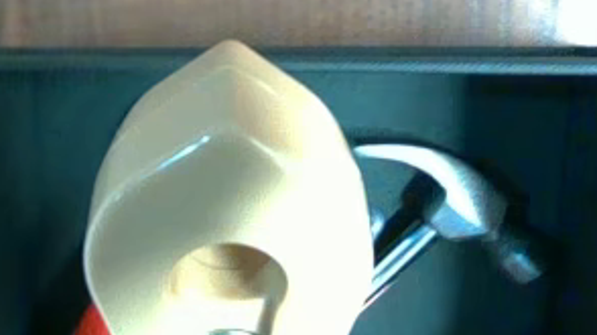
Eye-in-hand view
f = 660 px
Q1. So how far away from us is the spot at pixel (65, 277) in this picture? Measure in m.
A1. 0.231m

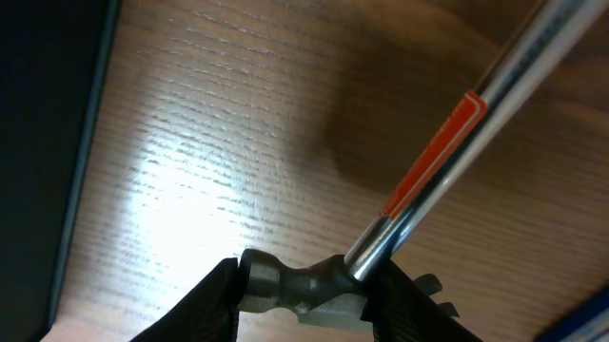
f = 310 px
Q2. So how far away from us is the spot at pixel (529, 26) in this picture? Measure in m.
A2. 0.062m

